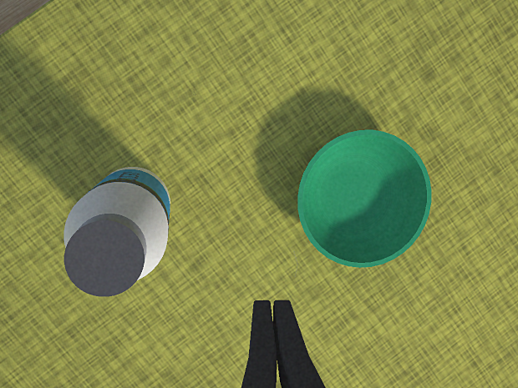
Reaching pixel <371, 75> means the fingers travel 81 mm right, 21 mm up and 206 mm forward.
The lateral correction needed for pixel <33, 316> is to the left.
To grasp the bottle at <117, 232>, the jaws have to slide left.
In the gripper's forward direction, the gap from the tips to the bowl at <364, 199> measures 180 mm.
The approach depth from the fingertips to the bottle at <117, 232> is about 59 mm.
